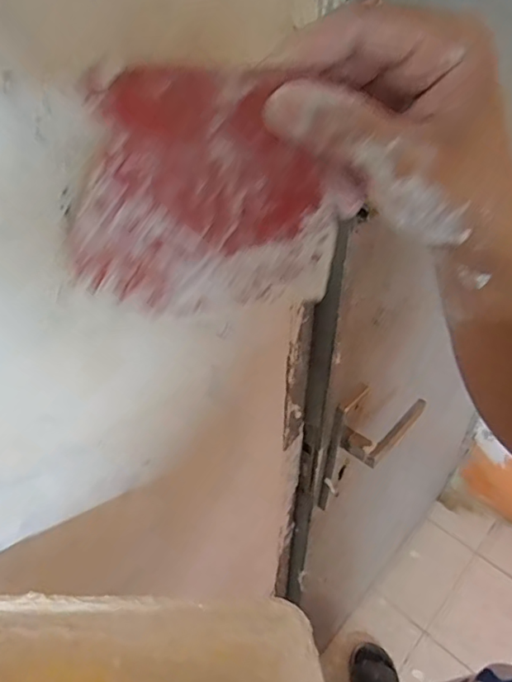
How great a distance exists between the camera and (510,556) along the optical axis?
1662 mm

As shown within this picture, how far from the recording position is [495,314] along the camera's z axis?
300 mm

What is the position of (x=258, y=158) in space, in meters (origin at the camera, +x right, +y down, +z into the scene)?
(0.001, -0.077, 0.229)

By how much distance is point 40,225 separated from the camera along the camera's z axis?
0.240 m

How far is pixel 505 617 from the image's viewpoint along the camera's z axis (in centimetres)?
151.6

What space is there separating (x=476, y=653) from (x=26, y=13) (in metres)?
1.731

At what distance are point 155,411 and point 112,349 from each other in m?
0.081

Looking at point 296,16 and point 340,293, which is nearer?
point 296,16

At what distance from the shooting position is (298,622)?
1.039 feet

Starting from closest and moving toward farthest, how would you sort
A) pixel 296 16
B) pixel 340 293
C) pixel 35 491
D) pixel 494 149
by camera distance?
pixel 494 149
pixel 296 16
pixel 35 491
pixel 340 293

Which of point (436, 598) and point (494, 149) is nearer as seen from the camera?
point (494, 149)

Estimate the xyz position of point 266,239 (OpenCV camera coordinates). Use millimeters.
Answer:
(5, -48, 253)

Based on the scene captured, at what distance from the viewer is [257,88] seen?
20.9cm

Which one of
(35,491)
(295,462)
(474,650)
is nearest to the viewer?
(35,491)

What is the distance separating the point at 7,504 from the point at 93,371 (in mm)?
93

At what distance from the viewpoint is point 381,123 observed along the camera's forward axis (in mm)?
213

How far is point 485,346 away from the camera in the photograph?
33.7cm

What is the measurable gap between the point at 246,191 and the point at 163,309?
6.5 cm

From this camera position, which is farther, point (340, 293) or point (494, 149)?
point (340, 293)

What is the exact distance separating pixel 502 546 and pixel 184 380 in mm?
1662

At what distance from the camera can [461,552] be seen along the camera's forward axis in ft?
5.409

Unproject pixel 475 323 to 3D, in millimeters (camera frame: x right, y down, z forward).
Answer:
(128, -10, 315)
